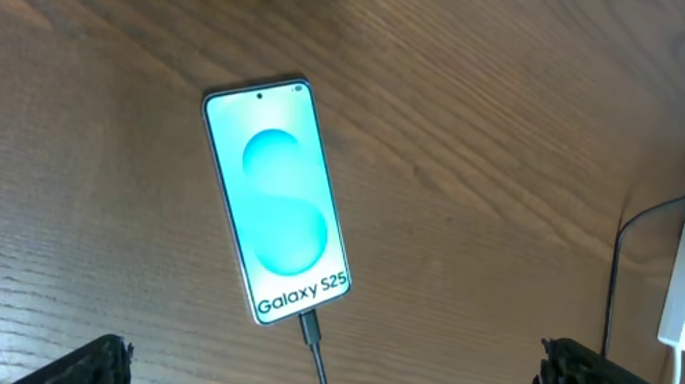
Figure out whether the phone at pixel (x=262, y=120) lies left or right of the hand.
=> Left, I think.
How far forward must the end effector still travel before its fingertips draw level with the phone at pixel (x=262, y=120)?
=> The phone at pixel (x=262, y=120) is 19.8cm ahead.
